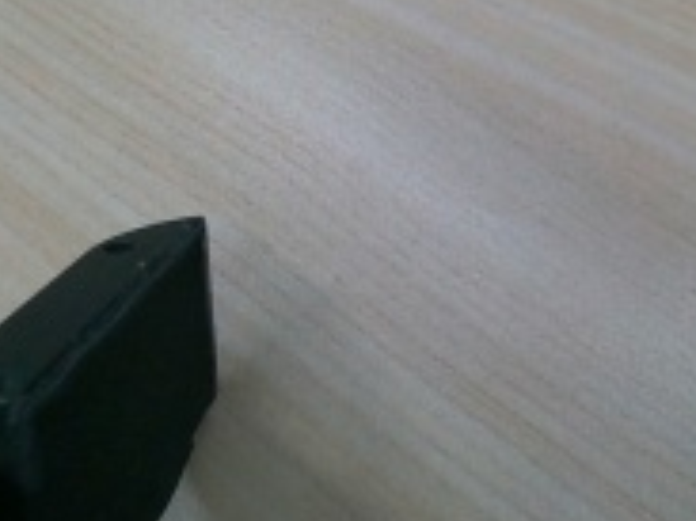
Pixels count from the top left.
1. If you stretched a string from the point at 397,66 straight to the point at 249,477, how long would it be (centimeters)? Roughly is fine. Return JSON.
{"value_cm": 6}
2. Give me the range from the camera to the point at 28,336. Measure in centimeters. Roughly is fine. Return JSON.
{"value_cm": 7}
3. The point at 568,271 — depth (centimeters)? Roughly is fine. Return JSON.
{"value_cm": 11}
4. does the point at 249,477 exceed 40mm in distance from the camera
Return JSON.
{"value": true}
